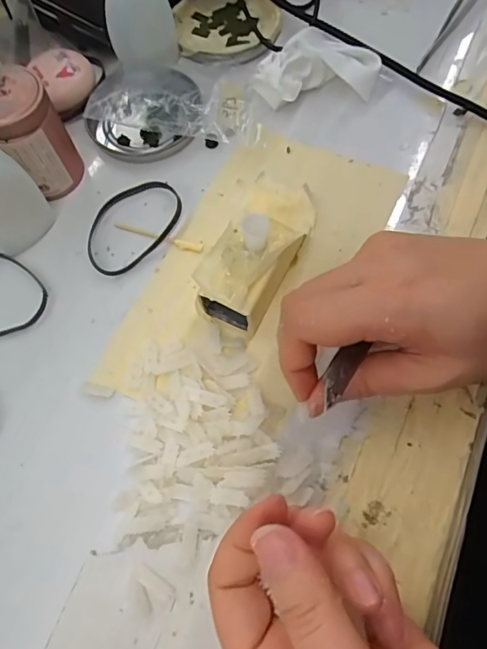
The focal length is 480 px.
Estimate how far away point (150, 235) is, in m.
0.291
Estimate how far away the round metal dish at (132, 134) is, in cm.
32.2
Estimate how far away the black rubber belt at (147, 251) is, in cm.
29.8
